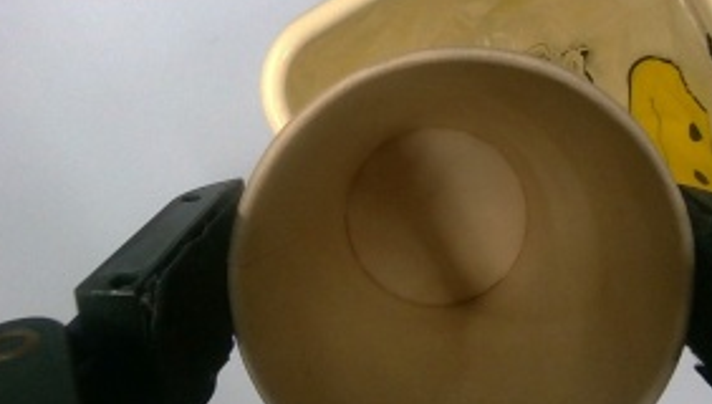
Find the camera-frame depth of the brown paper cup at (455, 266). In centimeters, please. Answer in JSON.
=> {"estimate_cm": 15.9}
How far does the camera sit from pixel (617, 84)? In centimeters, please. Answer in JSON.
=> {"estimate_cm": 26.0}
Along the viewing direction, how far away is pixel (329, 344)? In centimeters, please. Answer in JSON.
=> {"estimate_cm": 10.6}
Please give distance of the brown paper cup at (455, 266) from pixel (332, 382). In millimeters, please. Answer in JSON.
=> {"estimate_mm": 71}
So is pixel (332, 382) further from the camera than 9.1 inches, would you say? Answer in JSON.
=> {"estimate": false}
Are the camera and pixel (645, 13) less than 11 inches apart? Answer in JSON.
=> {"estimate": true}
